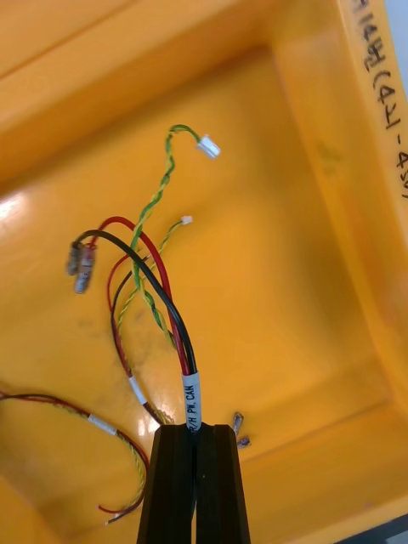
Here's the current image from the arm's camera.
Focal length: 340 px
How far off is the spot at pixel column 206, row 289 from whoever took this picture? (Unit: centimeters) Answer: It's about 22.0 cm away.
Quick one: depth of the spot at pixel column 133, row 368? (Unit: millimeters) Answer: 235 mm, roughly.
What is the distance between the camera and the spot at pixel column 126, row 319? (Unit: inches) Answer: Somewhere near 8.8 in.
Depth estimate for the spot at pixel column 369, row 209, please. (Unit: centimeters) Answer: Looks like 16.6 cm.
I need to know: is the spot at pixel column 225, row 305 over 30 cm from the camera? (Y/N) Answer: N
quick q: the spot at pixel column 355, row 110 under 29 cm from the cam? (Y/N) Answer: Y
